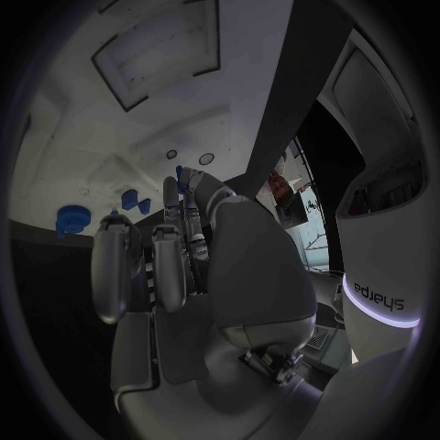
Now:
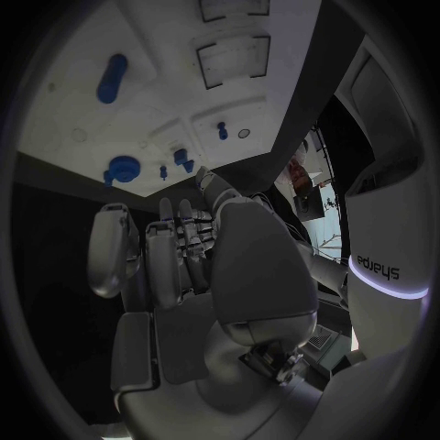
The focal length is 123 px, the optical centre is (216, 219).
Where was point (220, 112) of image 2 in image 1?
[165, 137]
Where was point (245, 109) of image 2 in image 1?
[200, 128]
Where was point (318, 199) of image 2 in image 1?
[300, 204]
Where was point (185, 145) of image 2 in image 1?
[131, 185]
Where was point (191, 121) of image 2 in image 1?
[130, 155]
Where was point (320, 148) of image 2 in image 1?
[297, 155]
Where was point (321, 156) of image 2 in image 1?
[299, 162]
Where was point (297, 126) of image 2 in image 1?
[275, 140]
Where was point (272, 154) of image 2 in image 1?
[248, 174]
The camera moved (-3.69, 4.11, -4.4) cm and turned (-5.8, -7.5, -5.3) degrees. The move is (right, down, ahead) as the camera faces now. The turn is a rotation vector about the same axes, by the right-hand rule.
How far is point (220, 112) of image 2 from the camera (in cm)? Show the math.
In image 1: (165, 137)
Lens distortion: too large to triangulate
Estimated depth ≈ 15.1 cm
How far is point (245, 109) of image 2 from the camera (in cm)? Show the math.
In image 1: (200, 128)
Lens distortion: too large to triangulate
Estimated depth ≈ 15.2 cm
